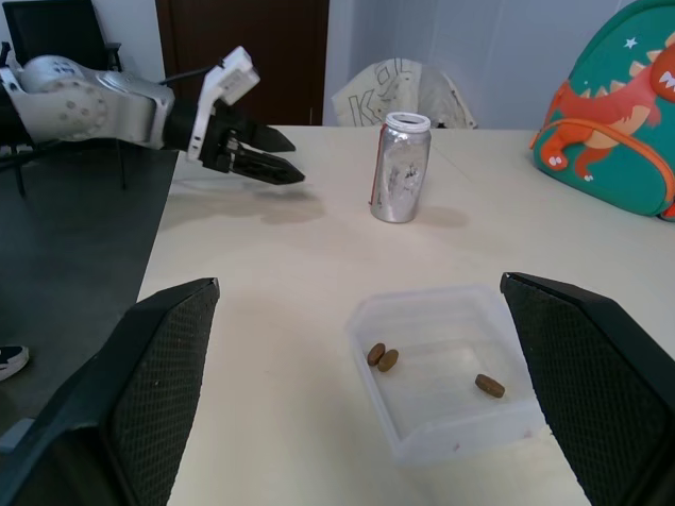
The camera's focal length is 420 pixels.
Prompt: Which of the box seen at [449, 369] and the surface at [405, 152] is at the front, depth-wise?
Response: The box seen at [449, 369], it seems.

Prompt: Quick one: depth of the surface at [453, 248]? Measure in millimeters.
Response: Its depth is about 417 mm.

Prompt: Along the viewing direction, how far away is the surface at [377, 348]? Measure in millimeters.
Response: The surface at [377, 348] sits about 287 mm away.

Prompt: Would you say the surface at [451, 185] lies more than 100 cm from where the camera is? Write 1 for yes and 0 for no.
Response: 0

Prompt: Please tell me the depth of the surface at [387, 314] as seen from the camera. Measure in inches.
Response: I'd say 12.7 in.

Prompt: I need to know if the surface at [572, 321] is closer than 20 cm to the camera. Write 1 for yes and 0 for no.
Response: 1

